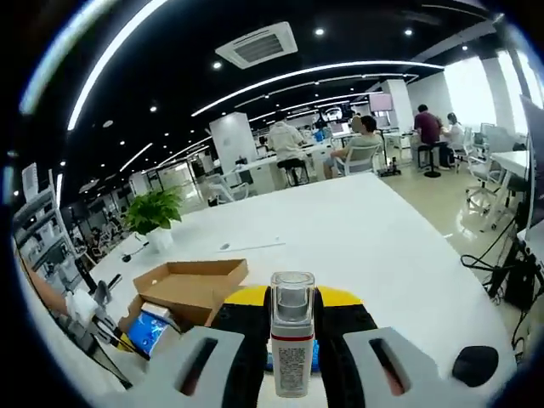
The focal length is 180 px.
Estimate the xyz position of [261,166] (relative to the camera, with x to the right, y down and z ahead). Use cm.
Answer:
(-45.8, -77.9, 326.5)

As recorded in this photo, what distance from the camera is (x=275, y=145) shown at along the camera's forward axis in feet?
8.673

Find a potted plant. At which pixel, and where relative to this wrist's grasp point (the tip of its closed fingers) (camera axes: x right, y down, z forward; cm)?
(153, 218), offset (-64.0, -0.8, 55.5)

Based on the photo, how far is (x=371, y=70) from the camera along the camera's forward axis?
3.458 meters

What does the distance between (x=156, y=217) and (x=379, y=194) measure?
102.4cm

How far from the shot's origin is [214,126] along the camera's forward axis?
4938 millimetres

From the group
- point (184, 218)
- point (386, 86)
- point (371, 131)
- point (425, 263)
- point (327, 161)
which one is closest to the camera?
point (425, 263)

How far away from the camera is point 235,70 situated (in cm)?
260.2

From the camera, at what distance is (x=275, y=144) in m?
2.636

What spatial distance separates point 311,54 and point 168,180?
5.255 metres

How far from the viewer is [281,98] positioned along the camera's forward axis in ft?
16.251

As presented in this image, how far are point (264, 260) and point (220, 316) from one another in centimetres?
45.2

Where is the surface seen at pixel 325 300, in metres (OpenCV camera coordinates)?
(0.022, 0.051, 0.088)

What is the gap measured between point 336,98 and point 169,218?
5.817m

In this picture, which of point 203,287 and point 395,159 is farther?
point 395,159

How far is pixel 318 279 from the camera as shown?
38.5cm

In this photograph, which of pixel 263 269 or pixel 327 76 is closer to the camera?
pixel 263 269

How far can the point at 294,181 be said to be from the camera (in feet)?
9.562

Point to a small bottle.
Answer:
(291, 341)
